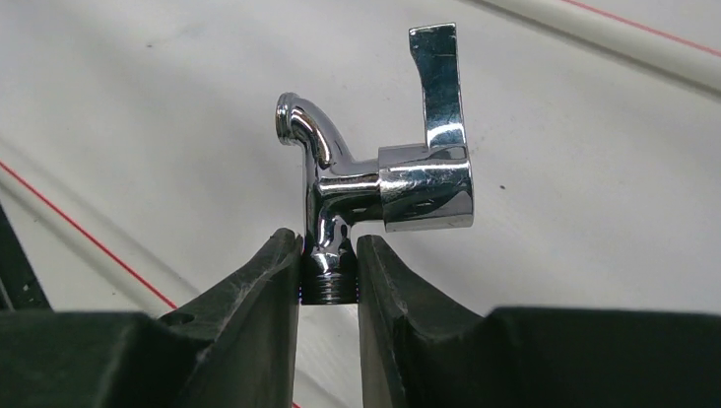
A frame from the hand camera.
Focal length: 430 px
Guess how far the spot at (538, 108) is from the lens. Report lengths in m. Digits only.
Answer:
0.346
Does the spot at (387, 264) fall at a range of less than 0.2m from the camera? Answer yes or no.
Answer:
yes
